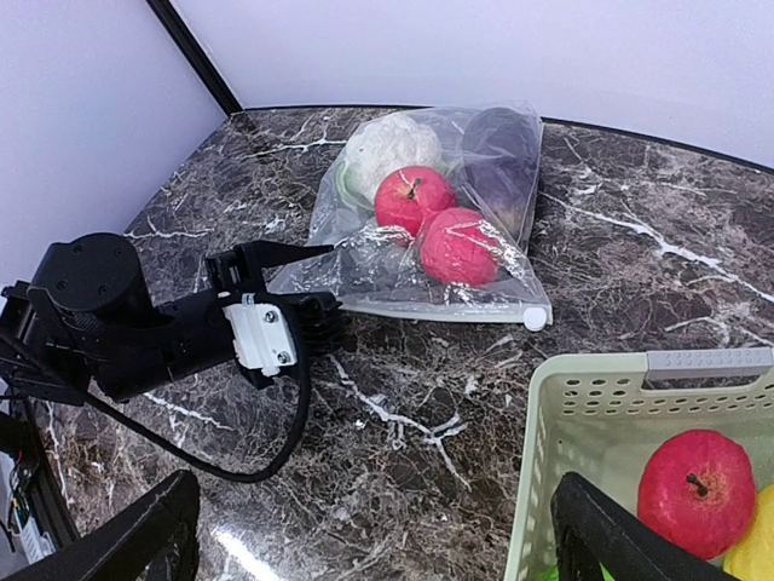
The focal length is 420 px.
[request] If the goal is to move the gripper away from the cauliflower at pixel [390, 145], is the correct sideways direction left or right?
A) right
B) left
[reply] B) left
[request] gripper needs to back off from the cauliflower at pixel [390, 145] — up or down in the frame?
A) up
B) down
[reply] B) down
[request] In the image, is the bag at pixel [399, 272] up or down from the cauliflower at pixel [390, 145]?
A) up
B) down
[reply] B) down
